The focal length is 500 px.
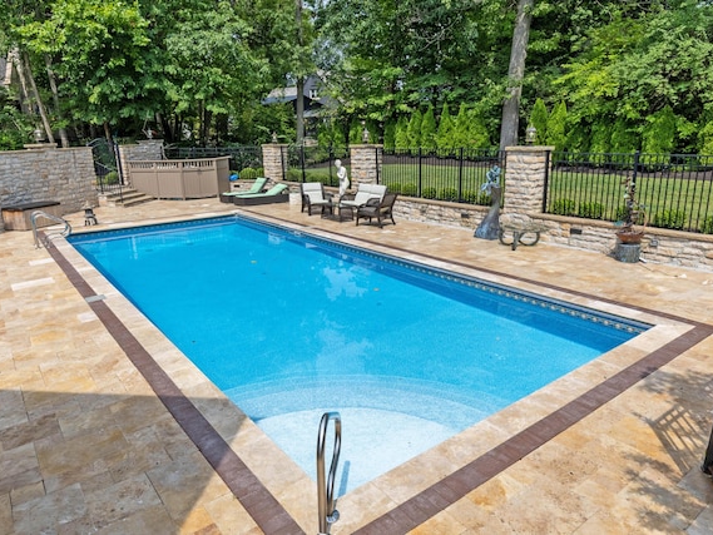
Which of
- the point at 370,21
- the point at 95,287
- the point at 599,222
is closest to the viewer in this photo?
the point at 95,287

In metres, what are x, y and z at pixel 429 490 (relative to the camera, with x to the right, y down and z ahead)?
(0.51, 1.57, 3.56)

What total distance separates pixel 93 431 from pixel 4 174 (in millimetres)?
12550

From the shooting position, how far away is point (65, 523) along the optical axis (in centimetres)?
326

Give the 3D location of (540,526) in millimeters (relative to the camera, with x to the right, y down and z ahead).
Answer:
(1161, 1637, 3209)

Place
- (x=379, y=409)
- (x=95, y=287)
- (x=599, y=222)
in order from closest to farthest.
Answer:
(x=379, y=409)
(x=95, y=287)
(x=599, y=222)

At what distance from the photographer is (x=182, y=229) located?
1469 centimetres

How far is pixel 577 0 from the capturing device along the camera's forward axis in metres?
20.7

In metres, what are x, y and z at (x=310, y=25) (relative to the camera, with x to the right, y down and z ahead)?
(-2.80, -14.55, 30.29)

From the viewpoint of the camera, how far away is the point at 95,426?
4366 mm

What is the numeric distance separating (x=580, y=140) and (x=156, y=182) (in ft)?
52.8

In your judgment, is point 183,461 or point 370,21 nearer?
point 183,461

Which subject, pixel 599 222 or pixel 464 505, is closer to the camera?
pixel 464 505

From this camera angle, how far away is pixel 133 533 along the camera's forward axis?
318 cm

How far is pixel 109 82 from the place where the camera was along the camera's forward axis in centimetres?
1933

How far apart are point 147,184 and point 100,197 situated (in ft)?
6.03

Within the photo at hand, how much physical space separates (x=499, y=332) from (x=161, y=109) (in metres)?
19.1

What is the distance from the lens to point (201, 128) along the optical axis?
84.2 feet

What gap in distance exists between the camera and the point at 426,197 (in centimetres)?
1372

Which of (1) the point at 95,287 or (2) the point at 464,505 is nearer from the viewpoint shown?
(2) the point at 464,505

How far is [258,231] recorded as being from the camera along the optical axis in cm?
1454

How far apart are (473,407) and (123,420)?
3499 mm

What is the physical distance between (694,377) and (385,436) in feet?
10.3
